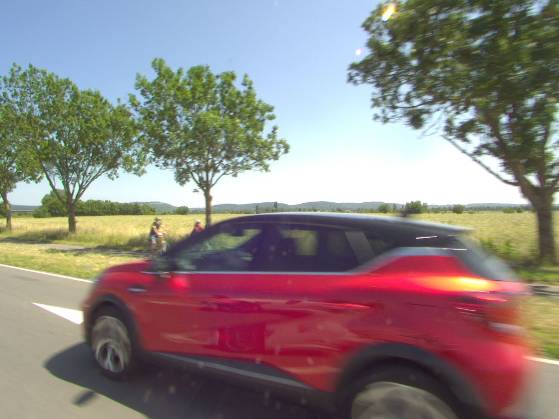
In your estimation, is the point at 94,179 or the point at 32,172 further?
the point at 32,172

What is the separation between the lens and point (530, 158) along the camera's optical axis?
1221 cm

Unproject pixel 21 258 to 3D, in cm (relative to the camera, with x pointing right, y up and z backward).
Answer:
(-943, -173, -1197)

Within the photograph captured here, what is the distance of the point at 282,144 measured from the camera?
19.9m

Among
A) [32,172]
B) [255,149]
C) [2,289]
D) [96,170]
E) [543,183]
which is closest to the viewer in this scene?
[2,289]

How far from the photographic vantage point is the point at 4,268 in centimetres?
994

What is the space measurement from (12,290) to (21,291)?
8.2 inches

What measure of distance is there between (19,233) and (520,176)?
124 feet

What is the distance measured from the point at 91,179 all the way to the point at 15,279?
20.7 metres

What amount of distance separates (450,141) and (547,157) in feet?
9.67

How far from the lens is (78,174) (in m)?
26.5

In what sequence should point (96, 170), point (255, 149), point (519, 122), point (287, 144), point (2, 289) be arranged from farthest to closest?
1. point (96, 170)
2. point (287, 144)
3. point (255, 149)
4. point (519, 122)
5. point (2, 289)

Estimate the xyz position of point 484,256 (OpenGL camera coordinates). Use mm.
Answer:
(1117, -247, -1942)

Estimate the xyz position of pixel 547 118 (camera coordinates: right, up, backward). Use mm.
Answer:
(7352, 2420, -9930)

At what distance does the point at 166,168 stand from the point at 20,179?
90.6 feet

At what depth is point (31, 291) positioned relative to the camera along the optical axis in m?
6.91

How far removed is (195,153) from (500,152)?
11.4m

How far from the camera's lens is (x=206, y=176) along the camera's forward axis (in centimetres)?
1850

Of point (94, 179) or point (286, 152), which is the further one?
point (94, 179)

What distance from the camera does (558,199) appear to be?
11286mm

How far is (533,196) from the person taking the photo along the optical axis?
11192mm

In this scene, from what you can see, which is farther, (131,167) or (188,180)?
(131,167)

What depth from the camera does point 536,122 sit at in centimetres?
1045
